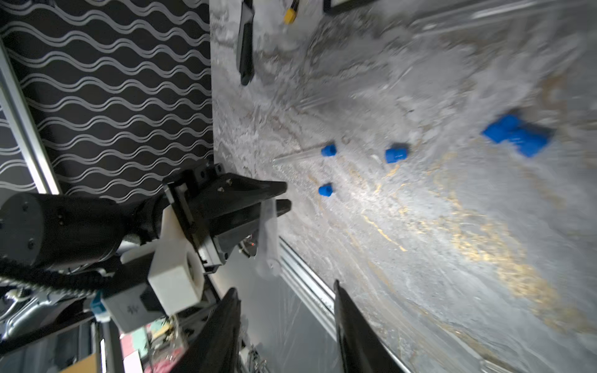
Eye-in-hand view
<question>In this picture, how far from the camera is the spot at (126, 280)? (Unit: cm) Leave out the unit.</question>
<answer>11.9</answer>
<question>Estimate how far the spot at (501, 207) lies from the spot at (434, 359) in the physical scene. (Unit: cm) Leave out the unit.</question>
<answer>20.0</answer>
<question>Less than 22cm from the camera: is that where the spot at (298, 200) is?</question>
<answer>No</answer>
